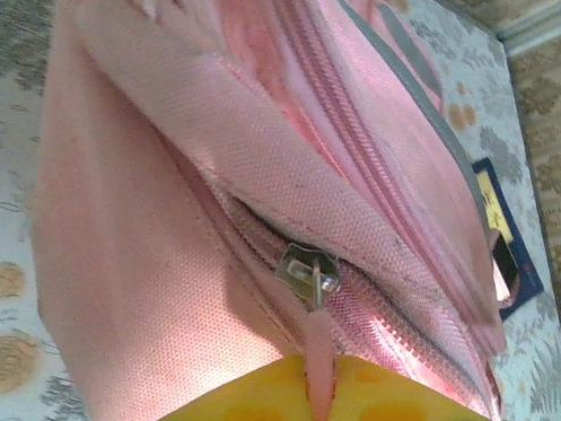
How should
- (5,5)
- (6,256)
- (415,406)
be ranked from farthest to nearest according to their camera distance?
(5,5)
(6,256)
(415,406)

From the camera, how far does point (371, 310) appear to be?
107 millimetres

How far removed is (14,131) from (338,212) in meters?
0.215

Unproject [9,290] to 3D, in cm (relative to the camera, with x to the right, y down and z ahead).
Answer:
(-13.5, 4.0, 22.7)

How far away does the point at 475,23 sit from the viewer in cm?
67.3

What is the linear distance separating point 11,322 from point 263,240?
0.590 ft

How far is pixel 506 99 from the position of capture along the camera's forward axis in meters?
0.682

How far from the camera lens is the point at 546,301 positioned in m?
0.626

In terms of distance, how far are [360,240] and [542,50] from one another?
32.29 inches

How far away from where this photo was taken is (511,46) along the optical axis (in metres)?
0.754

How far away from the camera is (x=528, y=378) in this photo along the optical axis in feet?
1.789

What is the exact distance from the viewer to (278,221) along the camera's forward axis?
104 millimetres

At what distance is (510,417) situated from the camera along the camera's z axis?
19.60 inches

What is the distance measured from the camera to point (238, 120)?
0.343ft

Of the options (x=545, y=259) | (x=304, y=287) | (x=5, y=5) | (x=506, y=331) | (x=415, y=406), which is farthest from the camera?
(x=545, y=259)

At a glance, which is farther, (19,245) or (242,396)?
(19,245)

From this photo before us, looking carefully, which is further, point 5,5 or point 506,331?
point 506,331

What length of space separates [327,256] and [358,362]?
0.027 metres

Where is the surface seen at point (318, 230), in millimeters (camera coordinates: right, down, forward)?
(9, 5, 101)

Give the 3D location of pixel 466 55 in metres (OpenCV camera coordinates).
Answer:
(0.271, -0.225, 0.622)

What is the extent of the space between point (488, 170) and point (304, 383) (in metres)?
0.536

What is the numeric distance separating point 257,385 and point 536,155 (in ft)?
2.648

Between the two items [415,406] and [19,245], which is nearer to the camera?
[415,406]
